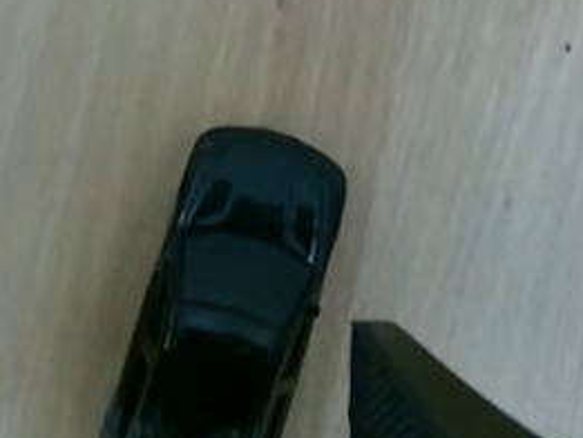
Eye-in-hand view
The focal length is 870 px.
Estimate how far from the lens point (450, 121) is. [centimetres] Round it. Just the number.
16

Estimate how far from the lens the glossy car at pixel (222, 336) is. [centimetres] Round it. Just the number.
13

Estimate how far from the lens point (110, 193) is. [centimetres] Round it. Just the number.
15

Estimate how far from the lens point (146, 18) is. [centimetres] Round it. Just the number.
15

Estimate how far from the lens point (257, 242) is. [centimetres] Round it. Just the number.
14

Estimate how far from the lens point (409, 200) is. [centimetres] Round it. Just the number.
16

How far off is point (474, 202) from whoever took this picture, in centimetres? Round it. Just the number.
16

